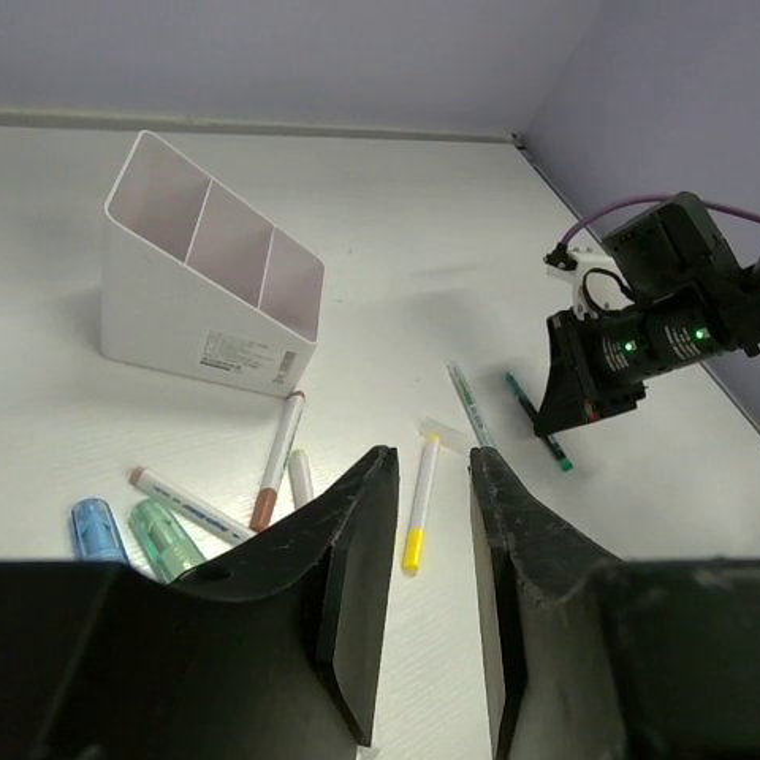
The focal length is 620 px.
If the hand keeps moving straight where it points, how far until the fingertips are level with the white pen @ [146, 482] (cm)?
Approximately 12.4cm.

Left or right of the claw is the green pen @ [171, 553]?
The answer is left.

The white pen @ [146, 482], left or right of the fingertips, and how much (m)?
0.195m to the left, more or less.

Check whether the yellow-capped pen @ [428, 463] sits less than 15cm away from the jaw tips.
No

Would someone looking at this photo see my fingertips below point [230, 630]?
No.

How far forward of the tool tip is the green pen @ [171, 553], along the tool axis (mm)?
Around 79mm to go.

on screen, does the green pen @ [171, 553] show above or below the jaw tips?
The green pen @ [171, 553] appears below the jaw tips in the picture.

